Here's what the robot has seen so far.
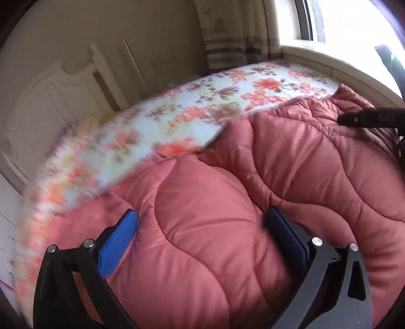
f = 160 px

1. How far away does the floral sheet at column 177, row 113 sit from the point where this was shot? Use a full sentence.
Along the camera's viewing axis, the floral sheet at column 177, row 113 is 0.314m out.
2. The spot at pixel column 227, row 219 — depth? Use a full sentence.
In camera coordinates, the spot at pixel column 227, row 219 has a depth of 0.101m.
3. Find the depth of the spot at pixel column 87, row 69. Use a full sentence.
The spot at pixel column 87, row 69 has a depth from the camera of 0.675m.
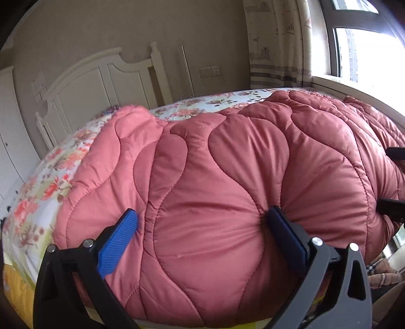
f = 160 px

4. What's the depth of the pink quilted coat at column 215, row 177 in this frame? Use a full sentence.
The depth of the pink quilted coat at column 215, row 177 is 0.118m.
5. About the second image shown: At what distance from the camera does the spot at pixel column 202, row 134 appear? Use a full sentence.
Measured from the camera, the spot at pixel column 202, row 134 is 0.153m away.
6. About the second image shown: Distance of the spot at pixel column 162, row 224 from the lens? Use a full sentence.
The spot at pixel column 162, row 224 is at a depth of 0.100m.
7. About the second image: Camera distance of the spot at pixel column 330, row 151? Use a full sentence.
The spot at pixel column 330, row 151 has a depth from the camera of 0.100m.
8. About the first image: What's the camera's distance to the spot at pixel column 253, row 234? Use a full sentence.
The distance from the camera to the spot at pixel column 253, row 234 is 0.095m.
